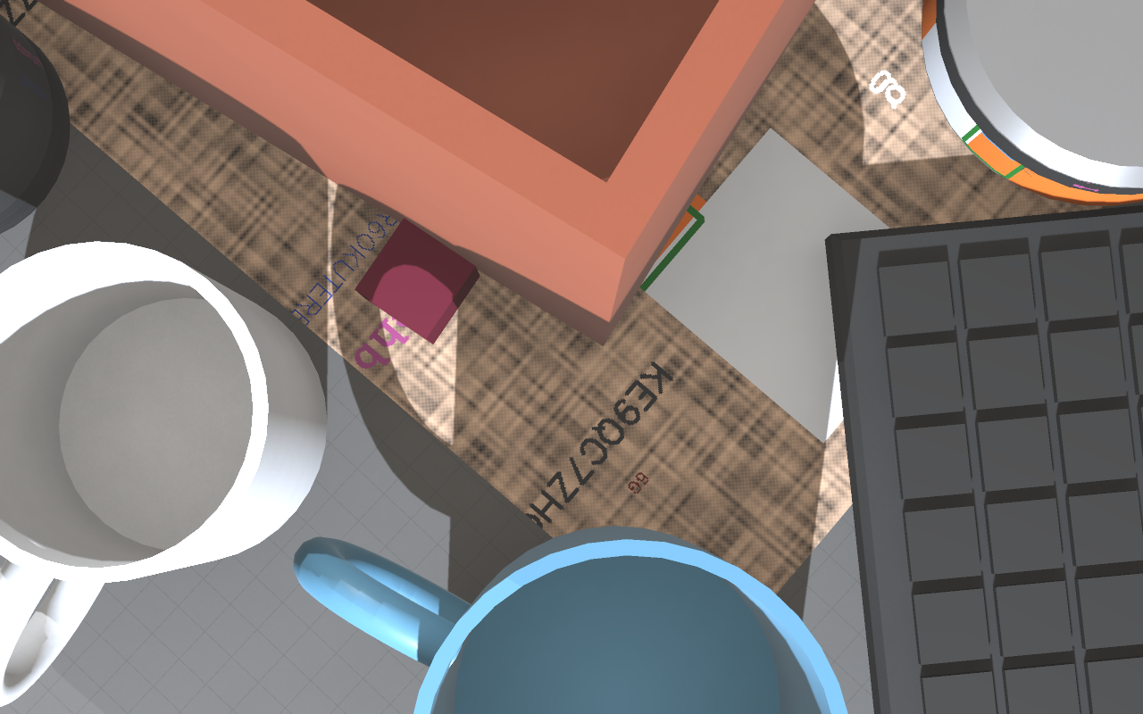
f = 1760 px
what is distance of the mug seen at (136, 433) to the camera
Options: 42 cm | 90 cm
42 cm
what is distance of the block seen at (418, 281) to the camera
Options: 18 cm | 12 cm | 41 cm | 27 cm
41 cm
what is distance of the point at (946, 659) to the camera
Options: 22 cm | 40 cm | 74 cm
40 cm
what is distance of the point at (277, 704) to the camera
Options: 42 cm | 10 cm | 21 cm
42 cm
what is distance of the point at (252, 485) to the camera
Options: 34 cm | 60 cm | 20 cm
34 cm
